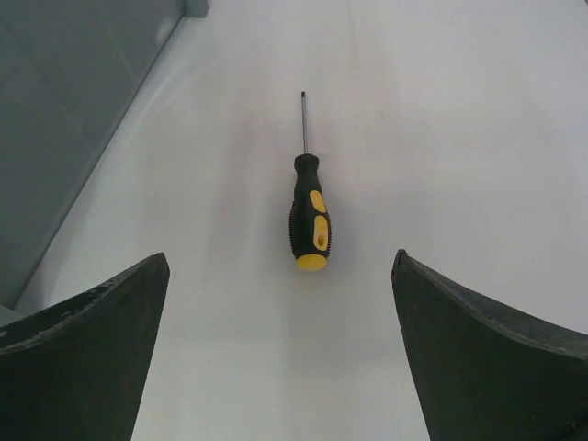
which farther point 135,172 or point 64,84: point 135,172
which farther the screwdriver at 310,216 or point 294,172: point 294,172
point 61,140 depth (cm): 25
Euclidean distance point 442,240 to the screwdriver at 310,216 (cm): 9
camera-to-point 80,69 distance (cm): 25
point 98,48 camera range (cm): 26
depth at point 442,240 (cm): 26
